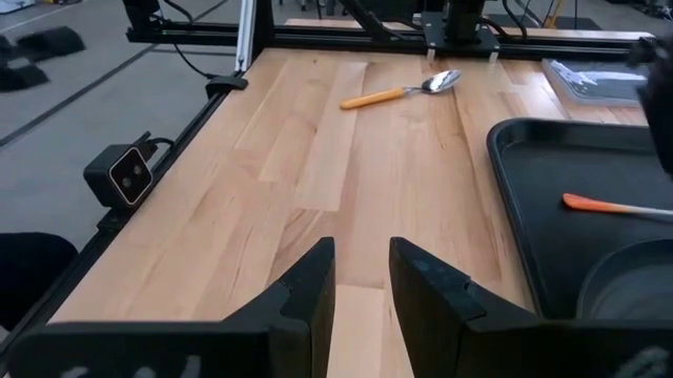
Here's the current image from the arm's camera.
The range from the camera to the point at [67, 118] is 2099 millimetres.
Measured from the camera, the closer of the point at [459, 192] and the point at [571, 263] is the point at [571, 263].
A straight line from the point at [249, 86] to the point at [376, 210] would be 317 millimetres long.
Of the point at [249, 86] and the point at [615, 231], the one with the larger depth is the point at [249, 86].
Comparing how far the point at [376, 210] and the point at [49, 197] are from the camera, the nearer is the point at [376, 210].
